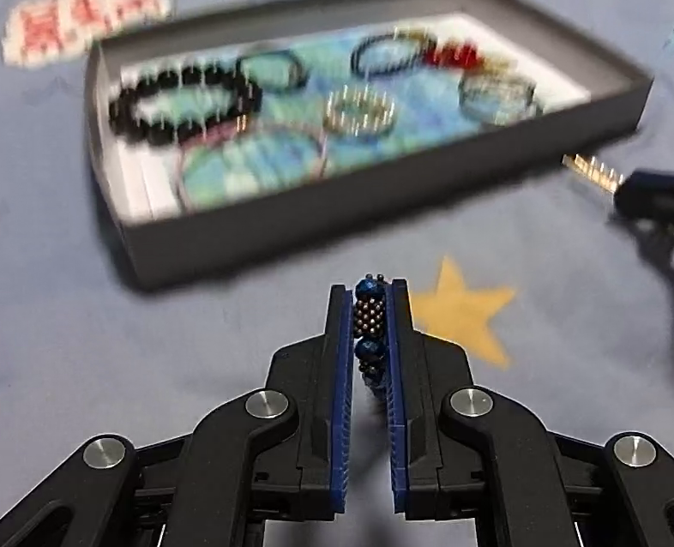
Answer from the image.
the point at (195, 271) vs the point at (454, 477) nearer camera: point at (454, 477)
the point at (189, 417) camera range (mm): 159
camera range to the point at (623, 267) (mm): 213
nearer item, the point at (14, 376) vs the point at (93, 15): point at (14, 376)
